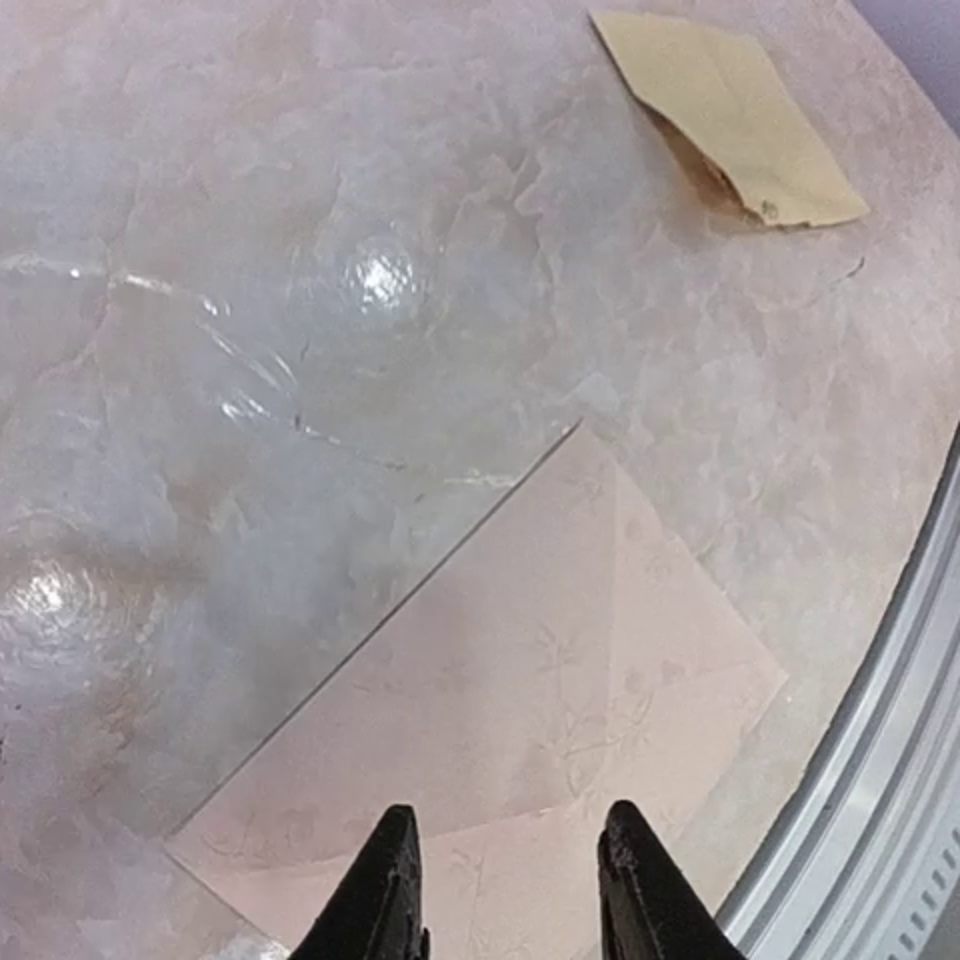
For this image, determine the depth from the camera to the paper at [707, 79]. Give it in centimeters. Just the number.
27.4
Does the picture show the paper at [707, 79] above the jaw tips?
yes
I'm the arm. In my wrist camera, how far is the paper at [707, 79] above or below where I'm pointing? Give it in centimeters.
up 12.9
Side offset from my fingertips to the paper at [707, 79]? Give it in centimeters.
right 9.2
